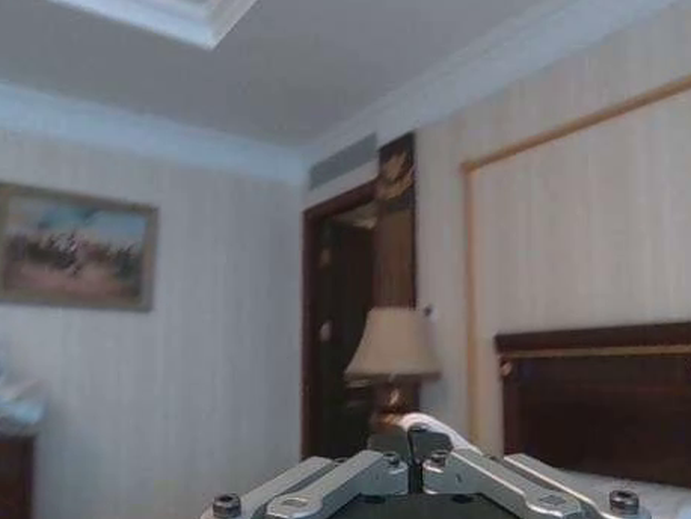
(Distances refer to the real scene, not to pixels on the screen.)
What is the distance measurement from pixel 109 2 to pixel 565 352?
7.443ft

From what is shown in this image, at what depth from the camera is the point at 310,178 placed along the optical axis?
397.3cm

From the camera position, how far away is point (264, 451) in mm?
3628

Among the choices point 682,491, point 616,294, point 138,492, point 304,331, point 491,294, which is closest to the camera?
point 682,491

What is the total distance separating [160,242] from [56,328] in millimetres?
730

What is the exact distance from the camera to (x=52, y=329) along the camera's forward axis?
10.182ft

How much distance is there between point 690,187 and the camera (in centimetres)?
187.7

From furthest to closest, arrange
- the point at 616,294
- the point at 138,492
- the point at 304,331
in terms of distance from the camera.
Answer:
the point at 304,331 → the point at 138,492 → the point at 616,294

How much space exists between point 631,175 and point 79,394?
9.192 feet

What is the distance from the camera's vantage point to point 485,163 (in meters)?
2.659

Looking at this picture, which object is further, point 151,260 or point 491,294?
point 151,260

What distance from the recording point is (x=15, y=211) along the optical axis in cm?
310.4

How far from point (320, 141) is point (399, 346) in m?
1.730

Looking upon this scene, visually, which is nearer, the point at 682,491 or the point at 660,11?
the point at 682,491

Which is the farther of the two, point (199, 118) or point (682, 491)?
point (199, 118)

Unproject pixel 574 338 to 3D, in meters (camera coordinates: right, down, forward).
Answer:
(0.827, 0.286, 2.096)

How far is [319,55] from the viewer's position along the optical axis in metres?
2.853

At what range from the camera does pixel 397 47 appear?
2789mm

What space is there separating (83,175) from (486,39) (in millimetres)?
2200

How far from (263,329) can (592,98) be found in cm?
234.6

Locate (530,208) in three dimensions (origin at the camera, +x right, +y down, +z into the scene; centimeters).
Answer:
(75.4, -20.4, 241.2)

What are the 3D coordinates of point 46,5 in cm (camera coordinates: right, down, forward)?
(-118.1, -100.0, 248.1)

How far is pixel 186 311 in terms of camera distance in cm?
351.0
